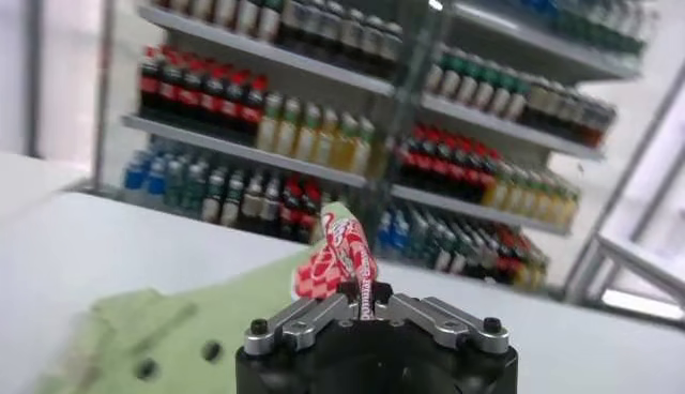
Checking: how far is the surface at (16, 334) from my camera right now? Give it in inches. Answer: 11.3in
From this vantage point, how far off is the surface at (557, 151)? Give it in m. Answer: 1.778m
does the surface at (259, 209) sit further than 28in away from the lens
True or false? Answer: true
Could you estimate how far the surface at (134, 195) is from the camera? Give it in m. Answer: 1.315m
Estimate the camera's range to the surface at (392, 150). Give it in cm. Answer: 125.4cm
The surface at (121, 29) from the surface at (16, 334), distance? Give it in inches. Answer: 59.4in
